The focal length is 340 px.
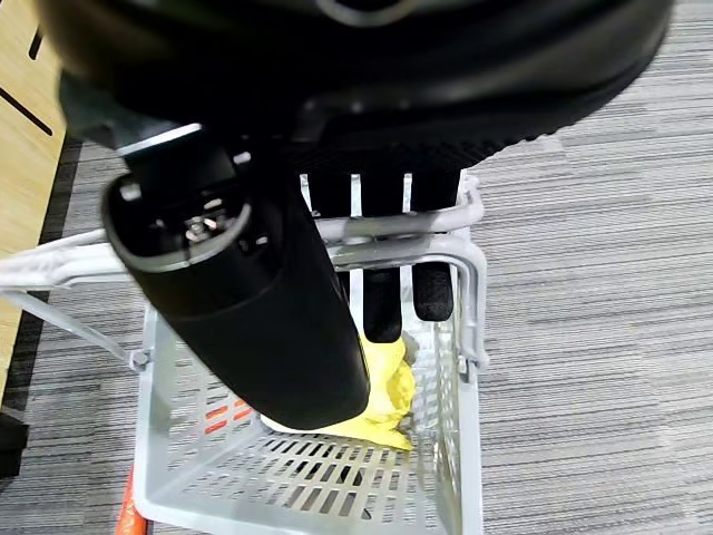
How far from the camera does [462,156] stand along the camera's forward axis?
70mm

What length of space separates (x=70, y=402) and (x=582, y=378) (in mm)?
925

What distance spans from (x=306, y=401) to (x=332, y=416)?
16mm

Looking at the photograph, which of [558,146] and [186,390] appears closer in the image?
[186,390]

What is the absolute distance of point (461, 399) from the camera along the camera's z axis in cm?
21.2

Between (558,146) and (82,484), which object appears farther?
(558,146)

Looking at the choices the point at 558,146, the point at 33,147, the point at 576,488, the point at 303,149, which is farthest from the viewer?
the point at 558,146

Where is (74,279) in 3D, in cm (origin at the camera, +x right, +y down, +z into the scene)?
(-13.2, 0.1, 15.7)

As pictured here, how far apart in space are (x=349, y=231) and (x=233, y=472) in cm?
28.2

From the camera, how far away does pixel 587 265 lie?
0.68m

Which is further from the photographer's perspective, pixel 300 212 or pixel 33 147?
pixel 33 147

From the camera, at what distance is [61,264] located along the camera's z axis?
0.519 ft

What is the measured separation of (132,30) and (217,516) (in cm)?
30.1

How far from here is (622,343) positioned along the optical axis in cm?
61.8

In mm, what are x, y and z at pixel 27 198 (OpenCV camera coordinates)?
(-633, -152, 638)

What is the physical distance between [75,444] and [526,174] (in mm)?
1037

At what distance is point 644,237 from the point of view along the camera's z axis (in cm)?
69.4

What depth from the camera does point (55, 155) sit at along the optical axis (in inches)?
28.11

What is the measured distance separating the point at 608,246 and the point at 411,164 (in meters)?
0.80

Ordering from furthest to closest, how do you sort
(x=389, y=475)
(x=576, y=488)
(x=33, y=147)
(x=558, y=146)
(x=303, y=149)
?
(x=558, y=146) > (x=33, y=147) > (x=576, y=488) > (x=389, y=475) > (x=303, y=149)

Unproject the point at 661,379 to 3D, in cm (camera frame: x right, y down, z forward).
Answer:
(54.5, 18.2, 59.4)

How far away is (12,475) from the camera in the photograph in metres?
0.56

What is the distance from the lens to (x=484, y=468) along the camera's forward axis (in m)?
0.55
